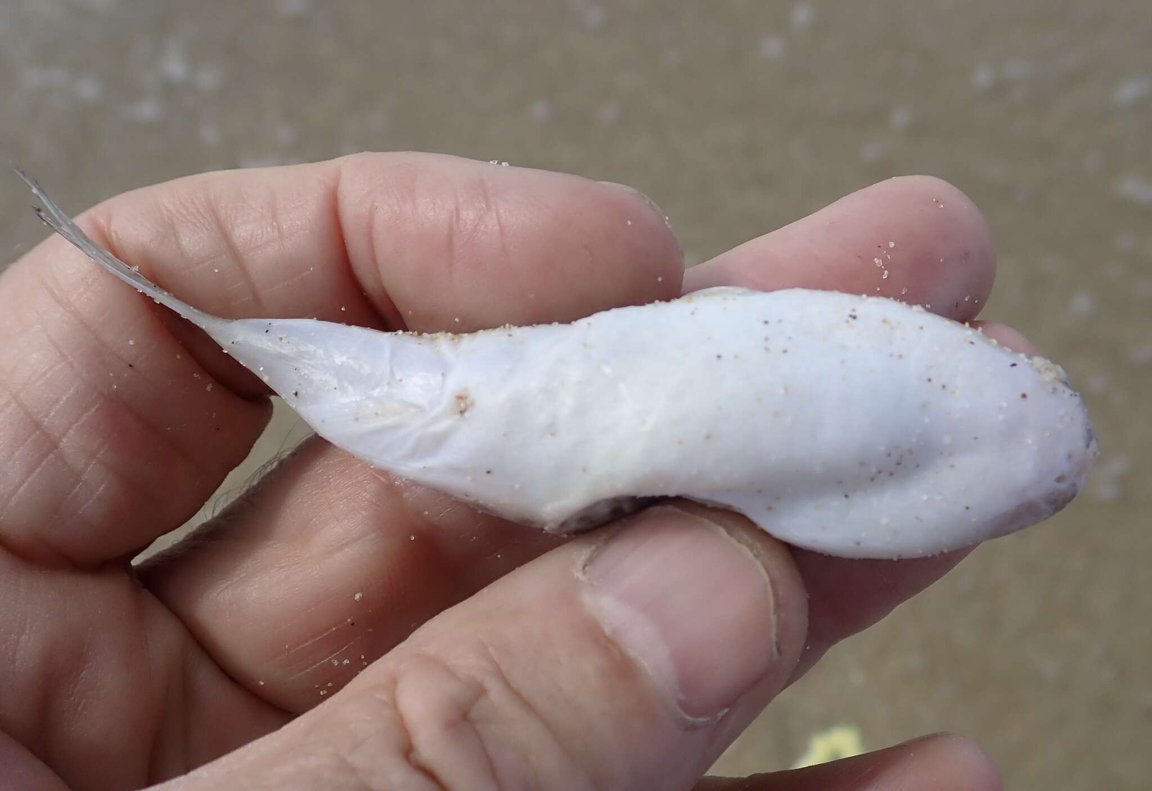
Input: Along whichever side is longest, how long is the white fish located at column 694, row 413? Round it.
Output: 0.09 m.
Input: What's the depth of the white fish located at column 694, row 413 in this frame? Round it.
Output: 0.11 m.
